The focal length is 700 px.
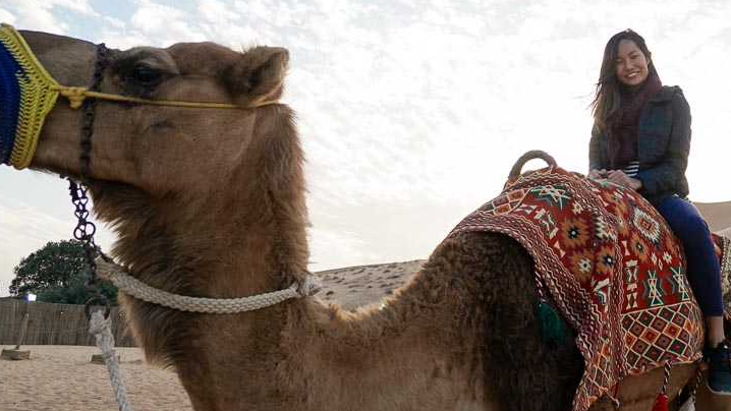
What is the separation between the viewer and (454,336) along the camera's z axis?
245 cm

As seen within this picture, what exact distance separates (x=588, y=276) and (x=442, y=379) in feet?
2.57

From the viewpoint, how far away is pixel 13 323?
2990cm

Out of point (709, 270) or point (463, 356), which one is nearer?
point (463, 356)

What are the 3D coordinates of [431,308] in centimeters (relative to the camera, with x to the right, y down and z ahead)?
(24, 37, 248)

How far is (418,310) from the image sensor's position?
8.06 ft

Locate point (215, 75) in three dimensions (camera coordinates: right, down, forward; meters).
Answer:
(-0.44, -0.38, 2.10)

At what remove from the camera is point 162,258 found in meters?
2.01

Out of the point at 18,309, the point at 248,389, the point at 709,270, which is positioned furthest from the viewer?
the point at 18,309

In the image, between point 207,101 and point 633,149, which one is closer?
point 207,101

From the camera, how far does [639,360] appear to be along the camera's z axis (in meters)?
2.81

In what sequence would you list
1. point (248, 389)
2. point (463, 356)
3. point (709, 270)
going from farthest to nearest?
point (709, 270) > point (463, 356) > point (248, 389)

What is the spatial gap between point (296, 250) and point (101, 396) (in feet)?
51.5

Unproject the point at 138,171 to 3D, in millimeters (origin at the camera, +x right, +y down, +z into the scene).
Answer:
(-633, -93, 1982)

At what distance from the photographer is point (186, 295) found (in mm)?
1966

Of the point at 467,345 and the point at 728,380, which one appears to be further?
the point at 728,380

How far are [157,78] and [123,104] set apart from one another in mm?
125

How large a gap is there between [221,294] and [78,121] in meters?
0.61

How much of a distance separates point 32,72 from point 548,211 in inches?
75.5

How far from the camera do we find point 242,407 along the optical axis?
1.92 m

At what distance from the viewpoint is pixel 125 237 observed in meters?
2.05

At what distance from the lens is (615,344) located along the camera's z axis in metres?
2.67

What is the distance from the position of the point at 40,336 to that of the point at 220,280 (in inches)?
1324
